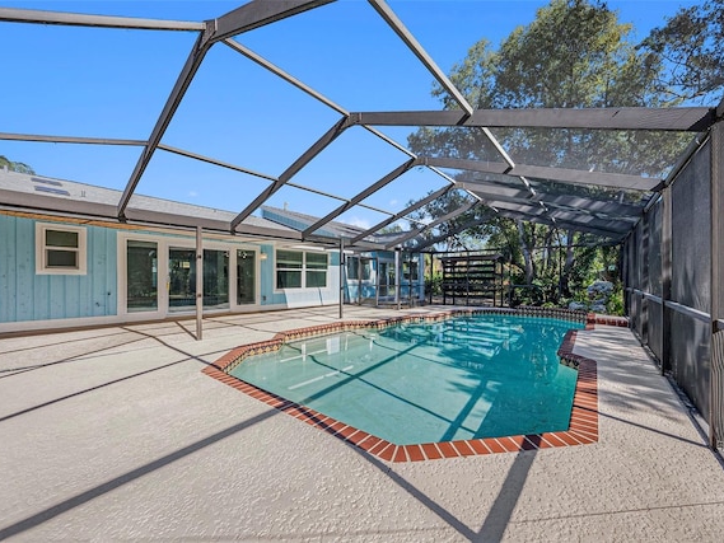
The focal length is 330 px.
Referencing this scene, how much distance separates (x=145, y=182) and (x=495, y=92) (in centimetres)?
718

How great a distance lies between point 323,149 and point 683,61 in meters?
5.22

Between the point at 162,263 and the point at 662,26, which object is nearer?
the point at 662,26

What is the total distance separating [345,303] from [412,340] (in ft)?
21.3

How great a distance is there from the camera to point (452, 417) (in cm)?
377

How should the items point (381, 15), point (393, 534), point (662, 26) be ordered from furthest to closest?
point (662, 26) → point (381, 15) → point (393, 534)

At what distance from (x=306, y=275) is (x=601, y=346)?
9526 mm

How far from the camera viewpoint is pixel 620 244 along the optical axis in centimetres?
1056

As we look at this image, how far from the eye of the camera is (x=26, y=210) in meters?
5.22

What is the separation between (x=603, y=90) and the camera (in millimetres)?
4743

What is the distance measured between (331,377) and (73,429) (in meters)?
3.09

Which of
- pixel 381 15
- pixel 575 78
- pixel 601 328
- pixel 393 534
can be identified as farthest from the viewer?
pixel 601 328

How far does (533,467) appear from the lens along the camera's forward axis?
6.95 feet

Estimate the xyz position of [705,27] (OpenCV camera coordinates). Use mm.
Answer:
(4259, -3022, 3880)

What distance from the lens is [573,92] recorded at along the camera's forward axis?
513 cm

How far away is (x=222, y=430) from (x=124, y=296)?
7215 mm

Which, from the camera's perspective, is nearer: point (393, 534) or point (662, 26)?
point (393, 534)

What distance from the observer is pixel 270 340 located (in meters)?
6.35

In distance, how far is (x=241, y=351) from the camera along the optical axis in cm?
544

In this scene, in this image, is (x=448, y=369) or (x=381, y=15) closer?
(x=381, y=15)

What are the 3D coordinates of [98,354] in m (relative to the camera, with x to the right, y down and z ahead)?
(-4.09, 1.29, 5.22)

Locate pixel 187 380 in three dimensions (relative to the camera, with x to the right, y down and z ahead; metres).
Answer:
(-2.06, 1.30, 3.94)

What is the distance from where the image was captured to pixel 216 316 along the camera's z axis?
9.76 metres
